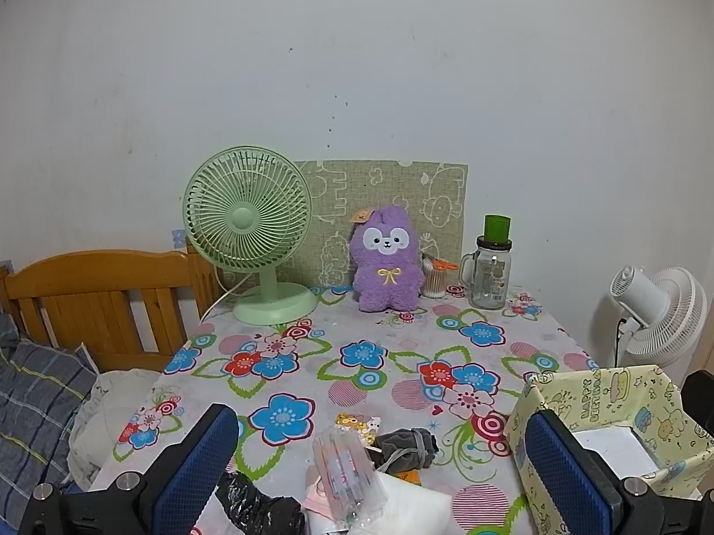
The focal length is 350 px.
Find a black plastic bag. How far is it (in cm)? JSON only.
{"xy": [273, 522], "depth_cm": 24.3}
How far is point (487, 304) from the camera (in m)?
0.706
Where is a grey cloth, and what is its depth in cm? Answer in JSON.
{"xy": [406, 450], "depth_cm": 32.7}
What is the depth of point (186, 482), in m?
0.073
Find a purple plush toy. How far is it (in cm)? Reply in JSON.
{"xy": [384, 244], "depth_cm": 69.1}
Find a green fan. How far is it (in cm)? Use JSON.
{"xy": [248, 197], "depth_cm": 50.2}
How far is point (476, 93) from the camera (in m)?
0.653
